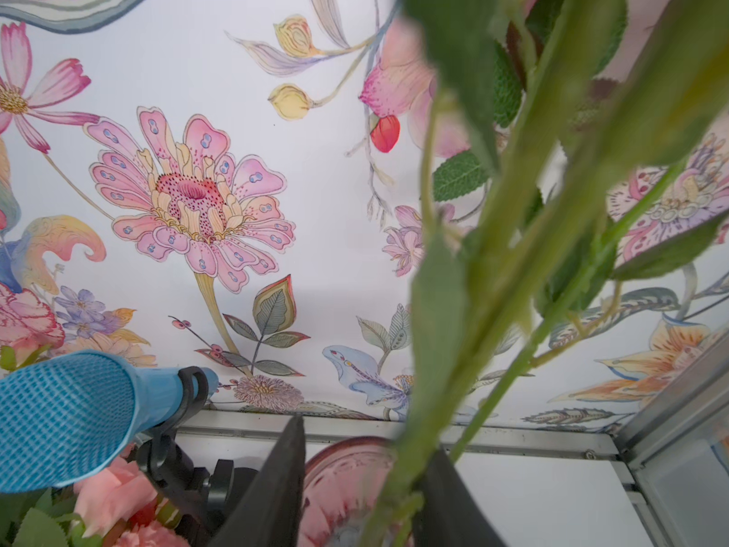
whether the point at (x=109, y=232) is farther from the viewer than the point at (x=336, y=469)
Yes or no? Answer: Yes.
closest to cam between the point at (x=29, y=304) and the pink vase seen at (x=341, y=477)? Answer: The pink vase seen at (x=341, y=477).
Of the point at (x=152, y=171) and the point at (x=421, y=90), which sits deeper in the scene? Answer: The point at (x=152, y=171).
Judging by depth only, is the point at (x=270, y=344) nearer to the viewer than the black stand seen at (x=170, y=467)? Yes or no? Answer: No.
